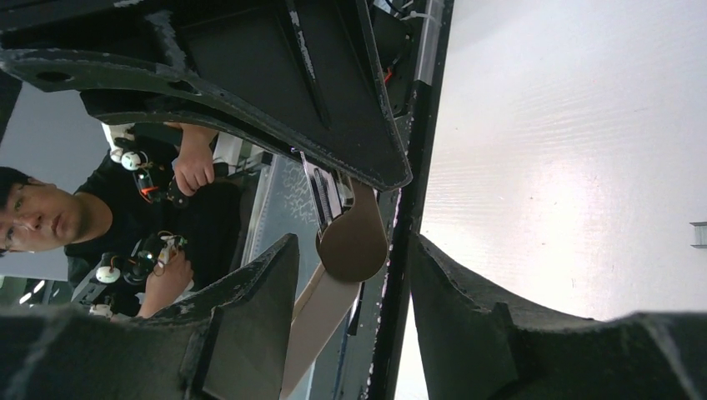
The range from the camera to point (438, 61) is 0.420m.
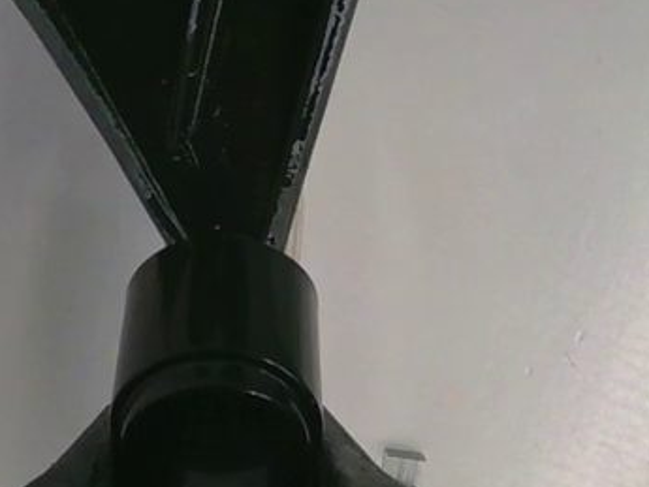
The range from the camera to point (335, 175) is 0.275m.
